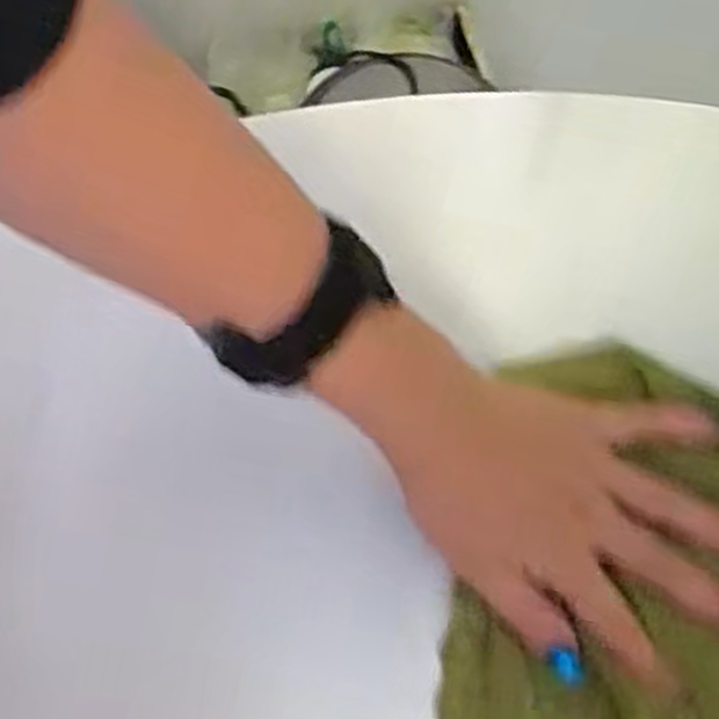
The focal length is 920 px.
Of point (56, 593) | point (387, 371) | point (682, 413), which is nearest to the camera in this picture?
point (387, 371)

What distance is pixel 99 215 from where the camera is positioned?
0.864ft

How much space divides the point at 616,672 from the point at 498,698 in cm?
4.8

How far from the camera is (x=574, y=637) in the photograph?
1.169 feet

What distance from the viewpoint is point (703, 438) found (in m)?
0.38

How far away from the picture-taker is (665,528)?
37.2cm

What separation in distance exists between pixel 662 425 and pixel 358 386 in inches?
5.37

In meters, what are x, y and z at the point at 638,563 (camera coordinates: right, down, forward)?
(0.114, 0.083, 0.365)

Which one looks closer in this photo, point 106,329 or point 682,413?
point 682,413

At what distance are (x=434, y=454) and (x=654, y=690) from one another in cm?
12.6

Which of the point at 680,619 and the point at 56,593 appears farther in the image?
the point at 56,593

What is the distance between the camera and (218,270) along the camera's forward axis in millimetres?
281

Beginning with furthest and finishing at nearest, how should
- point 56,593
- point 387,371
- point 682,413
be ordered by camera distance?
point 56,593, point 682,413, point 387,371

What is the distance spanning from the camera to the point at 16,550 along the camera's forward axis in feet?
1.51

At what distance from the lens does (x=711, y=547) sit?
37.1 cm

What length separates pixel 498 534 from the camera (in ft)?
1.19

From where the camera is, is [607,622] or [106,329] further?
[106,329]

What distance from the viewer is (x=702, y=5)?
1.18m

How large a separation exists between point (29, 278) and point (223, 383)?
0.11 meters

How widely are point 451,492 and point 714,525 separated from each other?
0.369 feet

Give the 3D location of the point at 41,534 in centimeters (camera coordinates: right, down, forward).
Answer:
(-16.0, 8.8, 46.4)

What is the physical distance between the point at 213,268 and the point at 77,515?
235mm

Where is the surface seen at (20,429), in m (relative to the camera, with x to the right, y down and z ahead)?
(-0.174, 0.037, 0.477)
